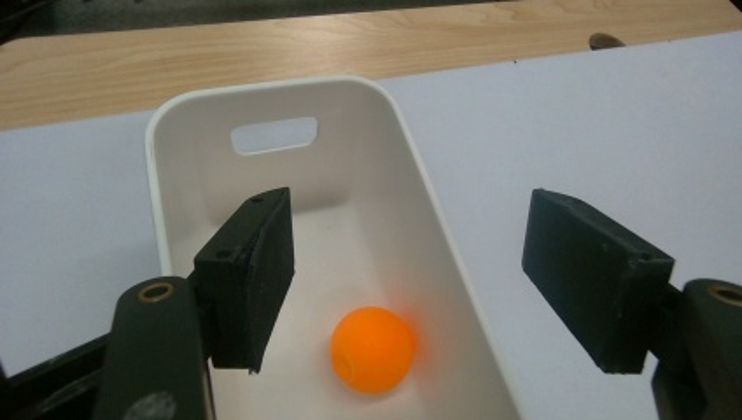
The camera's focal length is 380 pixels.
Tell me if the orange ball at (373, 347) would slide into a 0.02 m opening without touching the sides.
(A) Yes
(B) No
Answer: B
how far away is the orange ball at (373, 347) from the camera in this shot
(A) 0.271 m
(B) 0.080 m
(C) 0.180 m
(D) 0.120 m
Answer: C
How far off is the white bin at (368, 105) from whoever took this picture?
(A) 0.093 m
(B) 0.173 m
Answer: B
